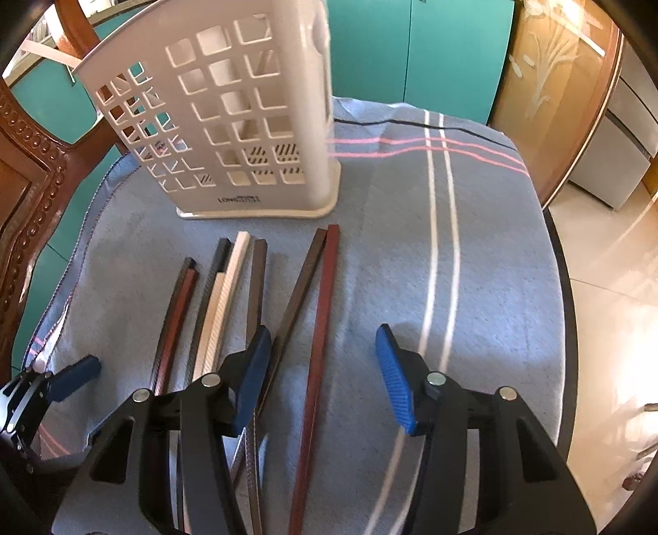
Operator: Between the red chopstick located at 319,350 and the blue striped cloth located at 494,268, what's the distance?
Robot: Approximately 9.7 cm.
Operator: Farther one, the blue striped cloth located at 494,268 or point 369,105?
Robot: That would be point 369,105.
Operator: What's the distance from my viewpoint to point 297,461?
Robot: Its depth is about 8.7 cm.
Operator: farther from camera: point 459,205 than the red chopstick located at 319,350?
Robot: yes
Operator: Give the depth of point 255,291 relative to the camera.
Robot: Roughly 12.7 cm from the viewpoint.
